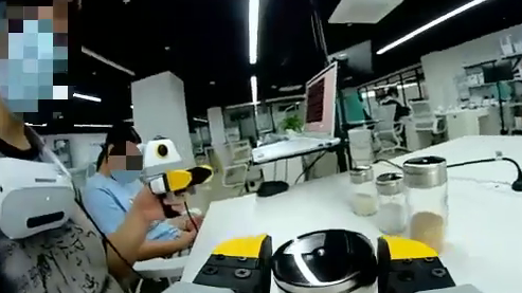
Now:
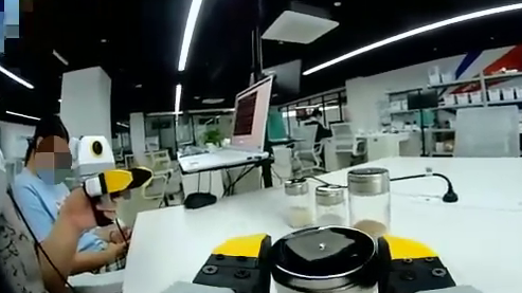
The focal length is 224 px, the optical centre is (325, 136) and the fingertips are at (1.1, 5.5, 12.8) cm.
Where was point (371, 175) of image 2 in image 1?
[427, 165]
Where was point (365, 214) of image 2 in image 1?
[423, 206]
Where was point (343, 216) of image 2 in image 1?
[403, 206]
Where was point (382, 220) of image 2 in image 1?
[440, 212]
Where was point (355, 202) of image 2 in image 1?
[411, 194]
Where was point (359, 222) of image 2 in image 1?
[417, 214]
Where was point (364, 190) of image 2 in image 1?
[419, 183]
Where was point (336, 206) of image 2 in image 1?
[397, 196]
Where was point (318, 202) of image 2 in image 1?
[379, 191]
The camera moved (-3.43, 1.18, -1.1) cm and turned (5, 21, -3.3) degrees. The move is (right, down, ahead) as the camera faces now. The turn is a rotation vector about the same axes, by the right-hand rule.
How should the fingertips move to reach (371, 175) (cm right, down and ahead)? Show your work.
In image 1: (427, 165)
Lens distortion: too large to triangulate
Estimated depth: about 26.5 cm
Right of the camera: about 5.5 cm
Down from the camera: about 4.8 cm
Offset = (right, down, depth) - fingertips = (5.5, 4.8, 26.5) - (1.1, 5.5, 12.8) = (4.4, -0.7, 13.7) cm
Between the fingers? no
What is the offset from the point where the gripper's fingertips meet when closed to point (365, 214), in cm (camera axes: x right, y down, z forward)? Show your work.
In image 1: (423, 206)
Lens distortion: too large to triangulate
Estimated depth: about 26.8 cm
Right of the camera: about 5.1 cm
Down from the camera: about 9.9 cm
Offset = (right, down, depth) - fingertips = (5.1, 9.9, 26.8) - (1.1, 5.5, 12.8) = (4.0, 4.4, 14.0) cm
Between the fingers? no
